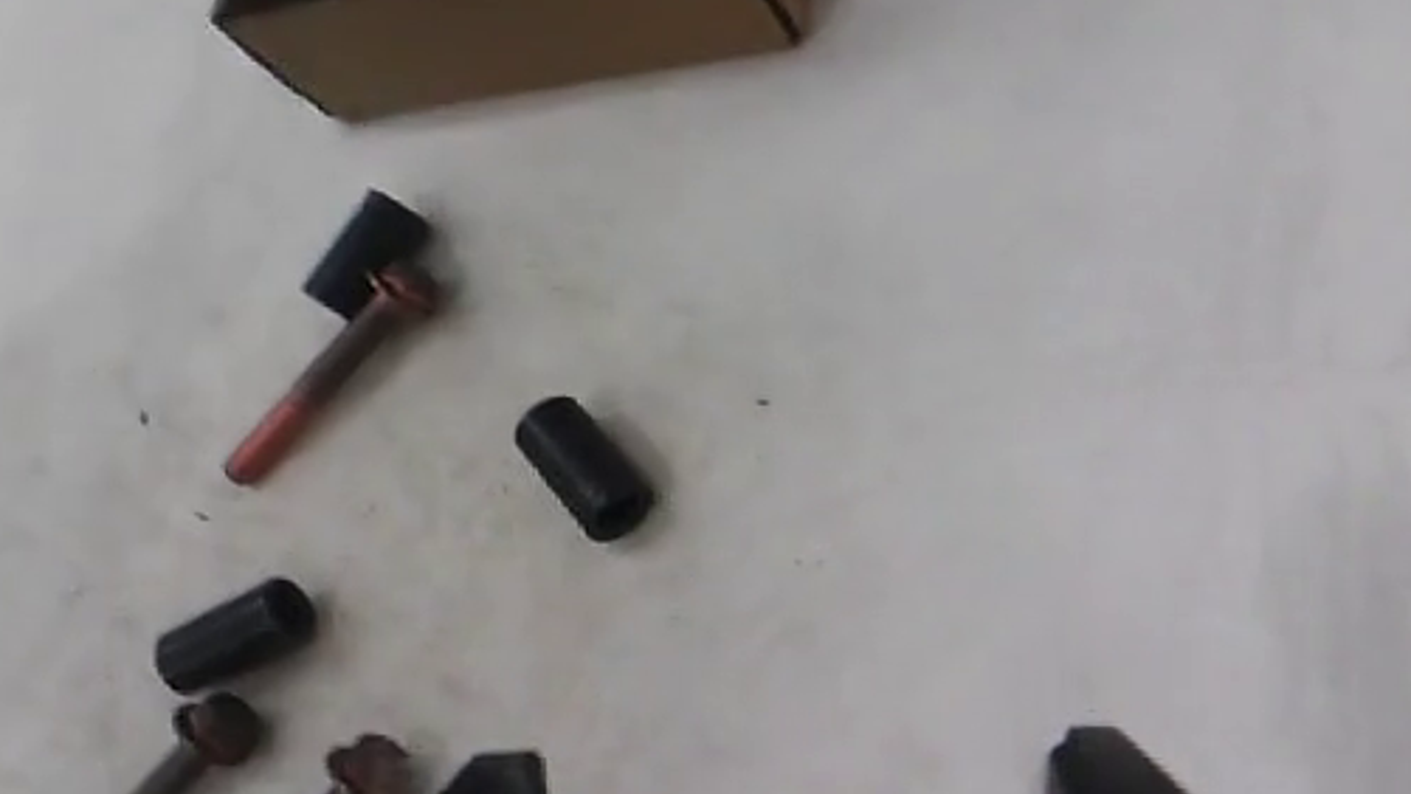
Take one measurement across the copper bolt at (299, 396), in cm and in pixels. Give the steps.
Actual size ≈ 7.1 cm
Edge pixels: (225, 469), (424, 274)
Apparent size = √((424 − 225)² + (469 − 274)²) = 279 px
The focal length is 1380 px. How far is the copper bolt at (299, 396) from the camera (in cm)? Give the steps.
Distance = focal length × actual size / apparent size = 1380 × 7.1 / 279 = 35.1 cm
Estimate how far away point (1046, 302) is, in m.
0.29
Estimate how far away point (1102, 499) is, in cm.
27.1
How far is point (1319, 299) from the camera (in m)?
0.27
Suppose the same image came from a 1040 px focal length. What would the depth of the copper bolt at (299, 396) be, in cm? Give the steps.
Distance = focal length × actual size / apparent size = 1040 × 7.1 / 279 = 26.5 cm
